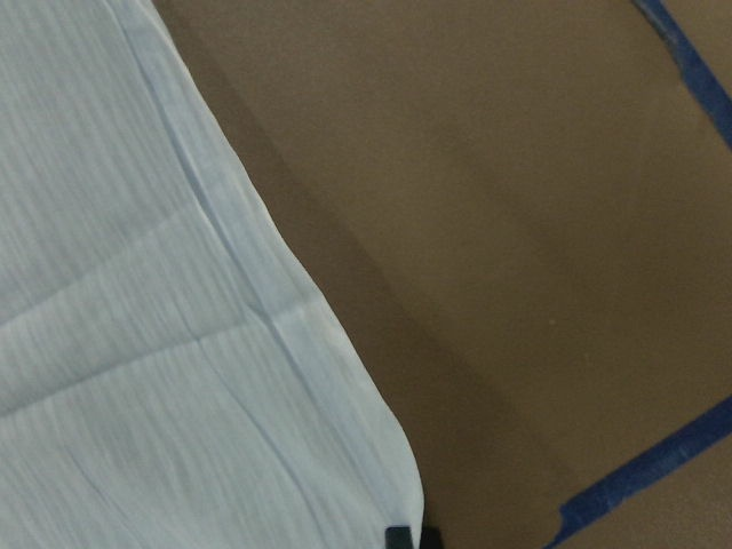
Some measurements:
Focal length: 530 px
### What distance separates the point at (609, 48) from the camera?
0.184m from the camera.

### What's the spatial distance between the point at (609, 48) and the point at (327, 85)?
They're about 0.099m apart.

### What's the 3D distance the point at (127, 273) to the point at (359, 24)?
About 0.120m, straight-line.

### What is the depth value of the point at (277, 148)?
Somewhere near 0.187m.

